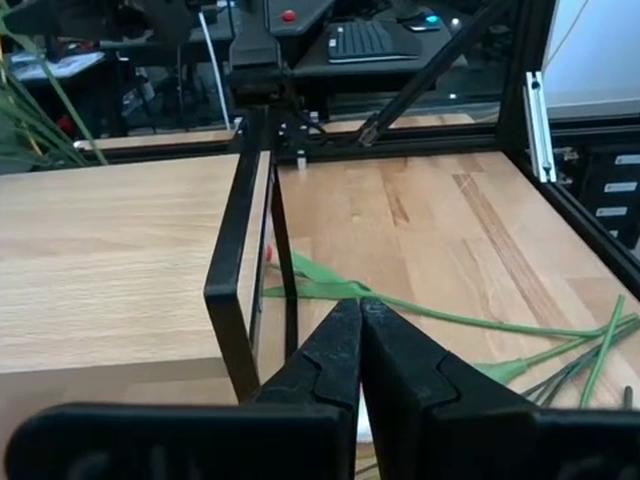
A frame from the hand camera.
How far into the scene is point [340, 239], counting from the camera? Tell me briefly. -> About 19.2 inches from the camera.
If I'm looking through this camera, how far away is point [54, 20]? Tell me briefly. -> About 12.7 inches from the camera.
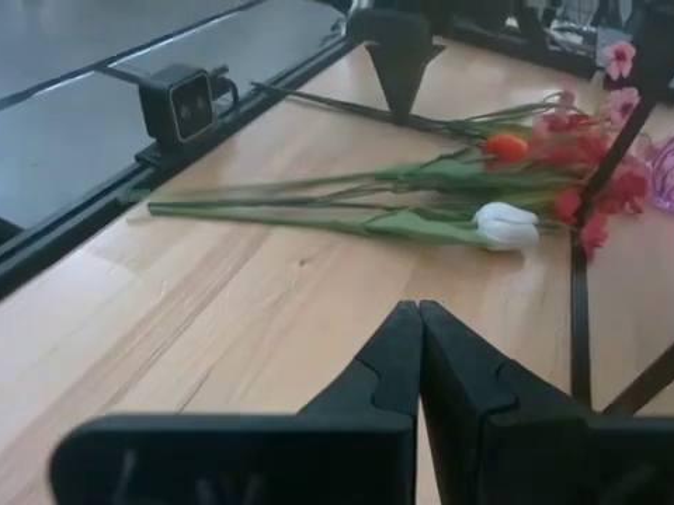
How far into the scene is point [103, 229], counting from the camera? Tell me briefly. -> About 11.6 inches from the camera.
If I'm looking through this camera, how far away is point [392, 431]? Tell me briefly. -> About 1.3 inches from the camera.
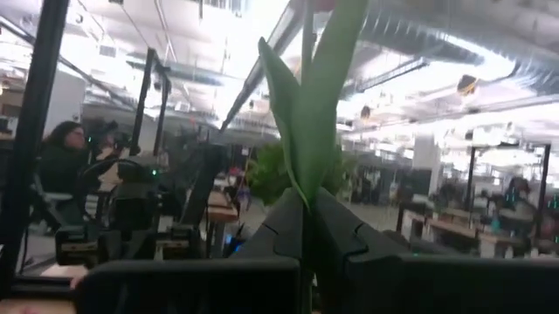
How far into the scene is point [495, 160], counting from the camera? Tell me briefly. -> About 135.6 inches from the camera.
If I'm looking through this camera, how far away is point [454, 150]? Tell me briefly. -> About 147.1 inches from the camera.
